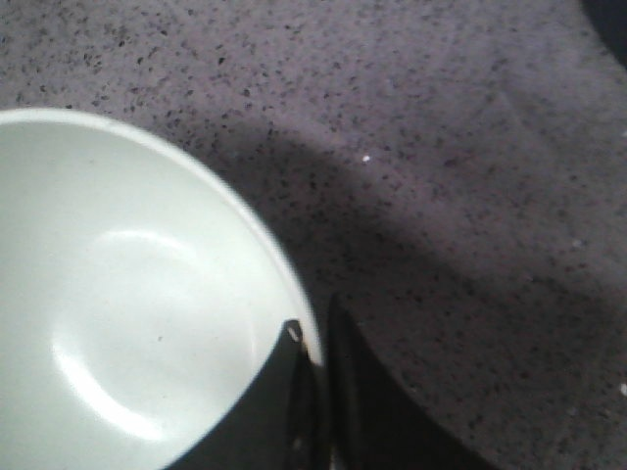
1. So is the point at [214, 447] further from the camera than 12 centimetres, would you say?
no
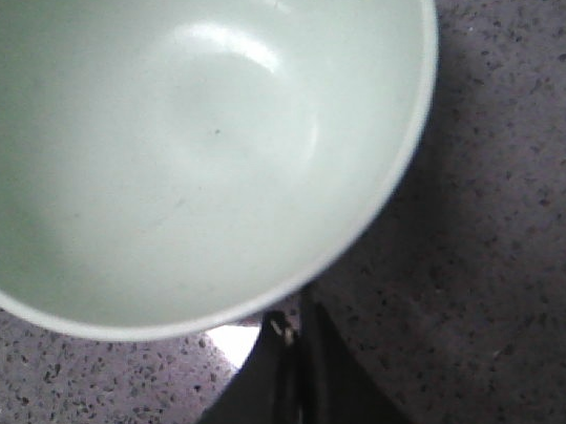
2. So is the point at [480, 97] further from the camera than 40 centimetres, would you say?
no
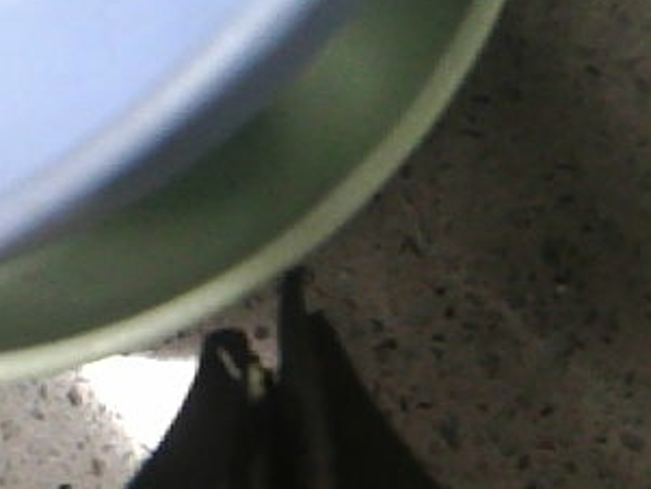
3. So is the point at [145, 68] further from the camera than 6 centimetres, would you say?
yes
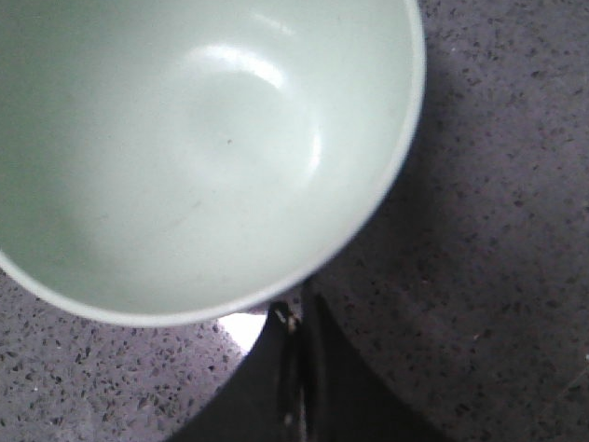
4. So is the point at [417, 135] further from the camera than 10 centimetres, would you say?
yes
